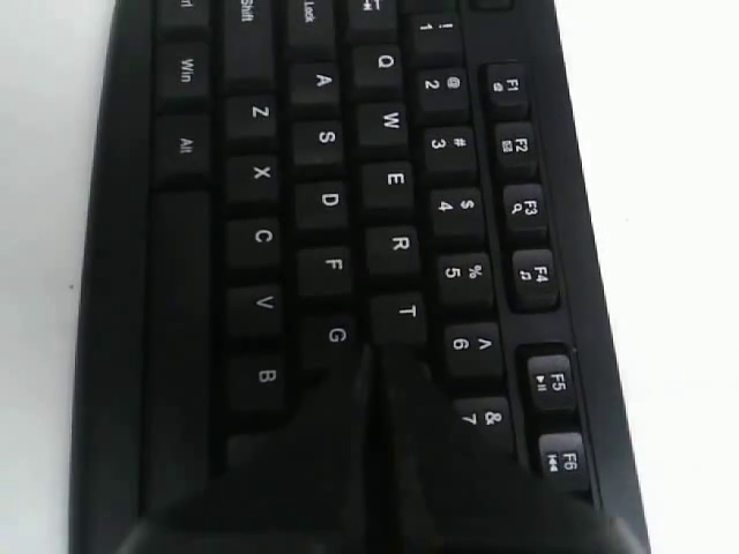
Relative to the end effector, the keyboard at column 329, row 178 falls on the left.
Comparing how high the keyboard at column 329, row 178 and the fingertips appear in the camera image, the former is higher.
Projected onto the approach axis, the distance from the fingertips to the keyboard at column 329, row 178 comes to 59 mm.
